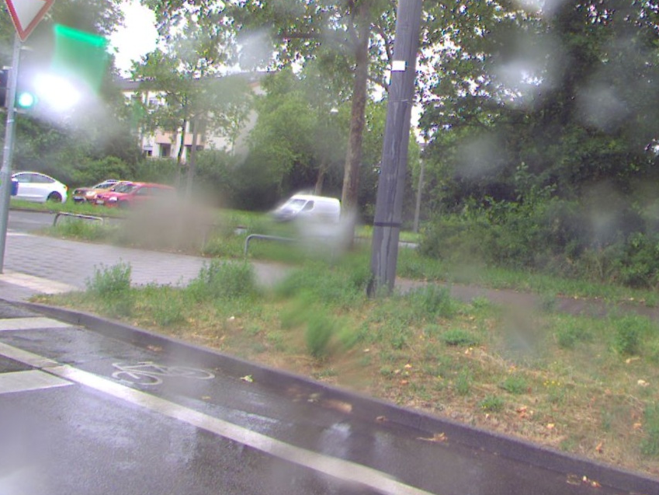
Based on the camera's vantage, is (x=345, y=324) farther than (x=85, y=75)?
No

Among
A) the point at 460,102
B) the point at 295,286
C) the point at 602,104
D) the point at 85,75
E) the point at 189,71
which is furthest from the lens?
the point at 189,71

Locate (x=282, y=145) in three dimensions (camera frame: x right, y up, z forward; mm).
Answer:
(-3441, 7550, 59728)

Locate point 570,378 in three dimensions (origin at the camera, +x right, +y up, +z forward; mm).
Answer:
(2204, -1149, 6808)

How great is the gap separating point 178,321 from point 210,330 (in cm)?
49

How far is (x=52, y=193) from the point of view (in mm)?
35615

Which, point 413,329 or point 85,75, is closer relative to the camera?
point 413,329

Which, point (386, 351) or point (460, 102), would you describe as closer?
point (386, 351)

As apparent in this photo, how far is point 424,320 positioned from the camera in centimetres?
873

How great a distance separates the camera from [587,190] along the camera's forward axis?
16709mm

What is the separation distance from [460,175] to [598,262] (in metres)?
14.2

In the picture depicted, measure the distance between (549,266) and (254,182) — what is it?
60.7 metres

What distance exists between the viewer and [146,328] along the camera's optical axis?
8.43 meters

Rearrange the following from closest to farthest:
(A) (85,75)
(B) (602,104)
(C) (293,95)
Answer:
(B) (602,104) < (A) (85,75) < (C) (293,95)

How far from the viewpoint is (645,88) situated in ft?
52.6

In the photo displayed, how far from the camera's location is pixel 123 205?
38494 mm

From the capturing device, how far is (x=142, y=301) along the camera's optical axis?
9.38 metres

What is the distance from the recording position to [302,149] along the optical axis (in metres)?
66.7

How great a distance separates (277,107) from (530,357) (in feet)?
201

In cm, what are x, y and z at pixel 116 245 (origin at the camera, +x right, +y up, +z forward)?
(-461, 6, 1747)

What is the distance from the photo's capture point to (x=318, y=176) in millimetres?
78069

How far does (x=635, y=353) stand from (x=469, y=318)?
83.2 inches

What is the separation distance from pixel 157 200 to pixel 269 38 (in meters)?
23.6
